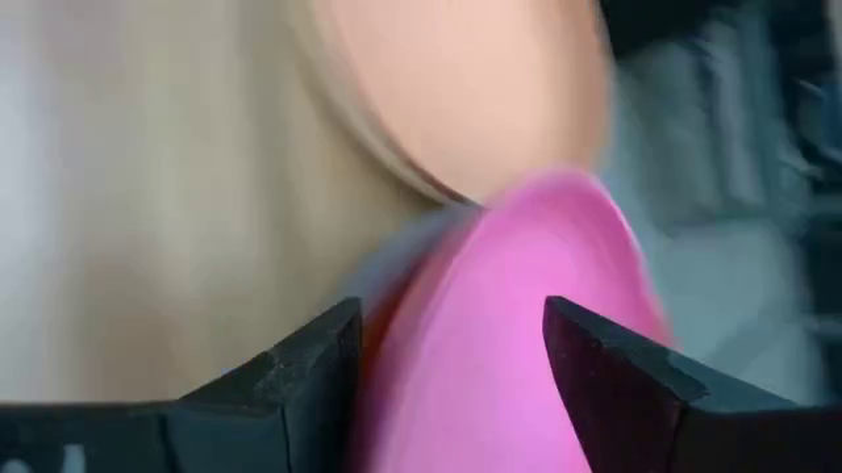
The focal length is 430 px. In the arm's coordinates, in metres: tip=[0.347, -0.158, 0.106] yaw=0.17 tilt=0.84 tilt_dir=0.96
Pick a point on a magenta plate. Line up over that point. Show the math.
Magenta plate: at (528, 327)
Going straight down, the gripper lands at: (292, 316)
Offset right in the image ≈ 0.070 m
Offset up in the image ≈ -0.005 m
Image right, in the arm's axes = (cos(yaw), sin(yaw)) = (cos(0.17), sin(0.17)) = (0.986, 0.169)
Image up, in the arm's axes = (-sin(yaw), cos(yaw)) = (-0.169, 0.986)
Move = offset right × image right + offset up × image up = 0.070 × (0.986, 0.169) + (-0.005) × (-0.169, 0.986) = (0.070, 0.007) m
Target = tip + move = (0.347, -0.158) + (0.070, 0.007) = (0.417, -0.151) m
Length of the move = √(0.070² + 0.007²) = 0.070 m
Lined up already (within 0.02 m)? 0.070 ≥ 0.02, so no
